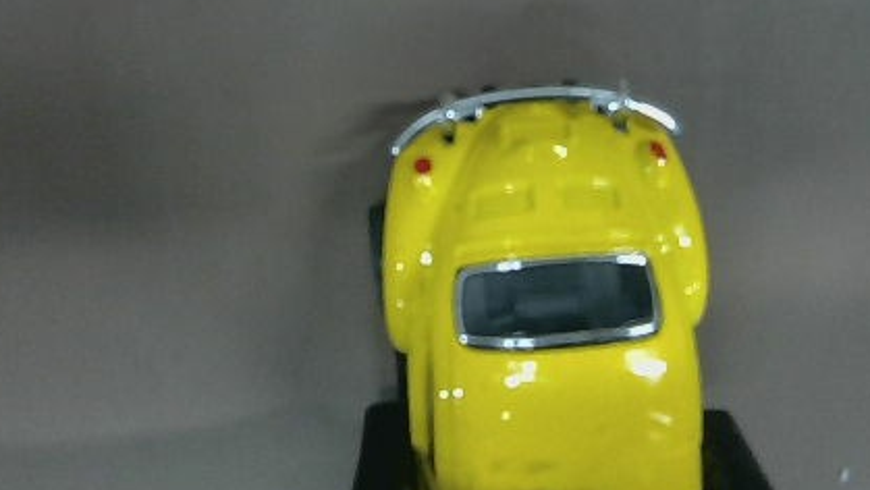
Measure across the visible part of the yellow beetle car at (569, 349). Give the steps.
Actual span ≈ 4.2 cm
Edges: (397, 349), (694, 349)
Span in the image = 694 - 397 = 297 px
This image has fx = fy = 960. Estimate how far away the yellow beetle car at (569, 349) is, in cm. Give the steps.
Depth = focal length * actual span / span in the image = 960 * 4.2 / 297 = 13.6 cm
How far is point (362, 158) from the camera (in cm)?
15.1
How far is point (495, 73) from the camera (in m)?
0.149
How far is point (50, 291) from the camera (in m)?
0.153
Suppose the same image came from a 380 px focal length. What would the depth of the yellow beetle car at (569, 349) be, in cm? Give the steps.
Depth = focal length * actual span / span in the image = 380 * 4.2 / 297 = 5.4 cm
